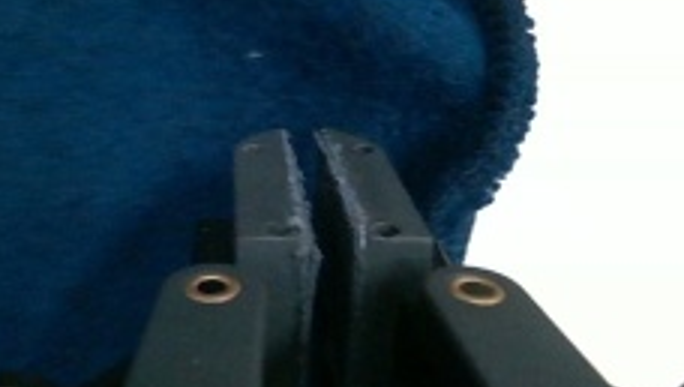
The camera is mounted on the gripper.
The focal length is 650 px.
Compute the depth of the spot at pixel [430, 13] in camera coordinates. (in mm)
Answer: 110 millimeters
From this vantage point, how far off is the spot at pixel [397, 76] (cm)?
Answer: 10.8 centimeters
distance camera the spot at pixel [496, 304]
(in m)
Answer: 0.070 meters
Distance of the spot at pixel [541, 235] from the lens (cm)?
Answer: 14.0 centimeters
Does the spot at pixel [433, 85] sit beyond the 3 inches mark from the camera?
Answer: Yes
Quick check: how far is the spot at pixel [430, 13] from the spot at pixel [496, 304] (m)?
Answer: 0.058 meters
